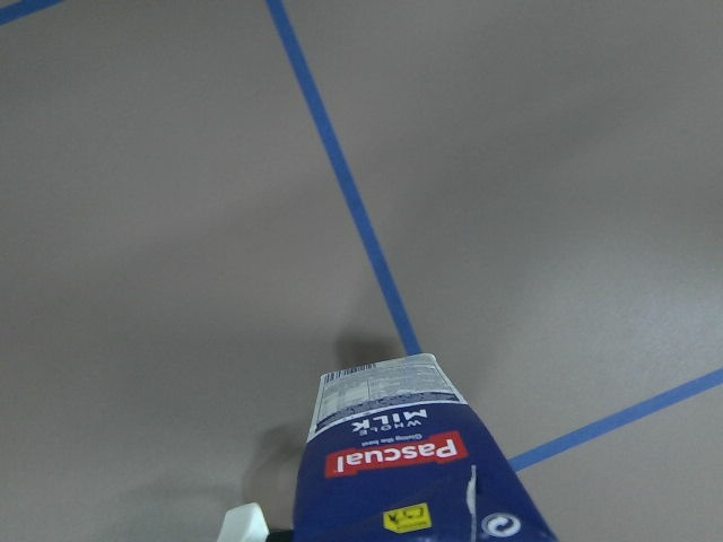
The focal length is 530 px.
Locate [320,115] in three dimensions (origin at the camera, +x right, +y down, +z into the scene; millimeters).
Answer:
(-27, -102, 339)

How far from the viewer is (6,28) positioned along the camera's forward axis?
0.335 meters

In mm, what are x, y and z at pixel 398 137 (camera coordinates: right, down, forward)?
(23, -89, 341)

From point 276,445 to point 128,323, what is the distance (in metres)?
0.125

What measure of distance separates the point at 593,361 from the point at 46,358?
359 millimetres

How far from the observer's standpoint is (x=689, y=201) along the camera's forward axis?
346 millimetres

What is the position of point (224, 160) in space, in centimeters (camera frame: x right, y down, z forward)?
(-8.9, -7.3, 34.0)

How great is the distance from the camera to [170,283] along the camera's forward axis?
13.47 inches

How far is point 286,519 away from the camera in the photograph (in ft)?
1.143

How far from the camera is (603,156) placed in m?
0.344

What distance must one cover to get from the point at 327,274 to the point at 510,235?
12.3 centimetres

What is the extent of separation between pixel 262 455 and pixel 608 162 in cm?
29.8

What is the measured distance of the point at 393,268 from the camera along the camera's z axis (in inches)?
13.55

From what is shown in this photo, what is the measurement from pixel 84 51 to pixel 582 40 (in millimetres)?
322

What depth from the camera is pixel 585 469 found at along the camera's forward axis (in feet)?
1.152

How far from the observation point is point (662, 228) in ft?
1.135

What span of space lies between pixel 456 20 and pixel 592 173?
0.435ft

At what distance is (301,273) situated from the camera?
0.343 m
